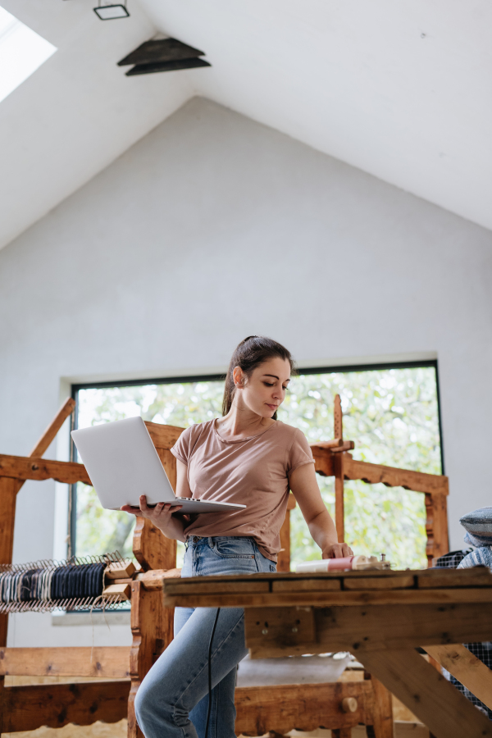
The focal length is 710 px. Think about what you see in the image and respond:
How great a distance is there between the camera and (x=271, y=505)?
1601mm

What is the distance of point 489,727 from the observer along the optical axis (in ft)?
3.53

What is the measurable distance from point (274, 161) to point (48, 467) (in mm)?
2530

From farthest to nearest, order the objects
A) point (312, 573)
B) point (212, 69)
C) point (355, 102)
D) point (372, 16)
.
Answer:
1. point (212, 69)
2. point (355, 102)
3. point (372, 16)
4. point (312, 573)

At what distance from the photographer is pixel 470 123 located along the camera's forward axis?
3115mm

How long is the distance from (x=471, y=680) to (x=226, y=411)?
0.88 meters

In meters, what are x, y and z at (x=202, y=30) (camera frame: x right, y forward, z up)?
(-0.24, 3.80, 1.82)

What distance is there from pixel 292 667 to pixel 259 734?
342 mm

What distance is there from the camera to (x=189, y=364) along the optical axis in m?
4.30

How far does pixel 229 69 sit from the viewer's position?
4.09 m

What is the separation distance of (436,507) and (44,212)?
10.4ft

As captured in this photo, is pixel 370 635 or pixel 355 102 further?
pixel 355 102

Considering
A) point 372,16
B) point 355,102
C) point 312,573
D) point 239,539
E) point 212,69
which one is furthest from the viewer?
point 212,69

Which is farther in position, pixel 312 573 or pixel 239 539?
pixel 239 539

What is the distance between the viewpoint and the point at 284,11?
3.10 m

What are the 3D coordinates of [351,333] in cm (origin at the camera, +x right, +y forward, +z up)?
(61, 411, 21)

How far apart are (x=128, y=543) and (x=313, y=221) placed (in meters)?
2.29

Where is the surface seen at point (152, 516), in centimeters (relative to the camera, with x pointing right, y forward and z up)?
(-21, 157, -33)

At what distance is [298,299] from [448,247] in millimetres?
918

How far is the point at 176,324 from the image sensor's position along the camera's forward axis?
438 cm

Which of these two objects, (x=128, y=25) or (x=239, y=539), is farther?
(x=128, y=25)

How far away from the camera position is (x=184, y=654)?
1379 mm

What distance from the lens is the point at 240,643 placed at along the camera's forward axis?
4.72 feet
